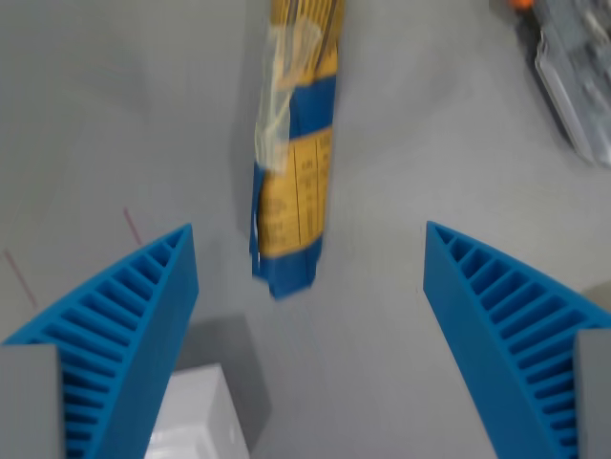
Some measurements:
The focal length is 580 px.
In this picture, how far from the camera is pixel (595, 234)? Round it. Answer: About 0.29m.
Checking: how far is pixel (371, 285) from my camera right now? Round it. Answer: About 0.30m.
Depth reading at pixel (363, 154)? Round it. Answer: About 0.28m.
Distance of pixel (10, 445) from camera < 0.06m? Answer: No.
Estimate the camera's range to pixel (227, 46). Round it. Answer: About 0.26m.
How much distance separates the camera from pixel (358, 371)? Round it. Answer: About 0.32m.
how far is it pixel (595, 234) to pixel (227, 46)
Round it. Answer: About 0.20m.
please estimate depth for pixel (240, 232)
Round it. Answer: About 0.29m.
